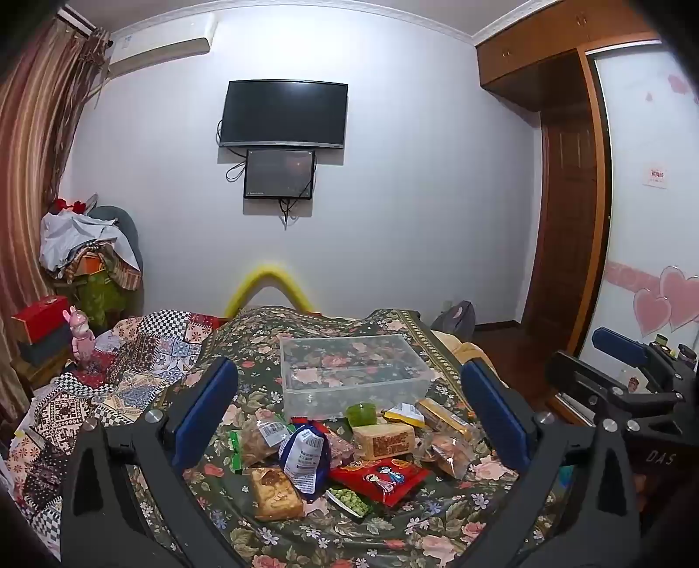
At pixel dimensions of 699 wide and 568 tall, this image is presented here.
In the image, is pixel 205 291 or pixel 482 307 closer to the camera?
pixel 205 291

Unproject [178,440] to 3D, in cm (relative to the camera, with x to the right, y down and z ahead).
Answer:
(-5.4, 4.9, 6.0)

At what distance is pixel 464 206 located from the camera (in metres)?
1.749

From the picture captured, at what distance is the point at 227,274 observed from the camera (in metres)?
1.527

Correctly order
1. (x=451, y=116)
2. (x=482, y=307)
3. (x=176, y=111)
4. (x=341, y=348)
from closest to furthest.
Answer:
(x=341, y=348) < (x=176, y=111) < (x=451, y=116) < (x=482, y=307)

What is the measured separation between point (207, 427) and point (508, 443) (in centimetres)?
10.8

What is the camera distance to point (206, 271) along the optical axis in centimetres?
149.1

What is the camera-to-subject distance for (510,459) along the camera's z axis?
0.065m

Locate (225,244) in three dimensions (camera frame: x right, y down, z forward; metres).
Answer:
(-0.751, -0.231, 1.478)

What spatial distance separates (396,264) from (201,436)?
173.0 centimetres

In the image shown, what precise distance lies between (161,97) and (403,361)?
6.542 ft

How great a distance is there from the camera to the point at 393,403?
0.421m

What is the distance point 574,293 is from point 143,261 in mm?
3039

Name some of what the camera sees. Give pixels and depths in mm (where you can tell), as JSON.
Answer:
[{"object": "tan wrapped cake", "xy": [383, 440], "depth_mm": 300}, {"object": "small green cup", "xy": [361, 413], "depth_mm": 374}, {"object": "red packet", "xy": [378, 479], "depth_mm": 238}, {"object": "blue-and-white packet", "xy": [306, 455], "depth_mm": 253}, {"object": "dark floral bedspread", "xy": [393, 533]}, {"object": "golden-brown pastry pack", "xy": [275, 493], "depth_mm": 229}]

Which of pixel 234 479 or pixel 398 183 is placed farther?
pixel 398 183

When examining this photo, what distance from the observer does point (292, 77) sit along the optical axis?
127.2cm

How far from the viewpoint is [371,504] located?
0.773 feet

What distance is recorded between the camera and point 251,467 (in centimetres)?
28.4
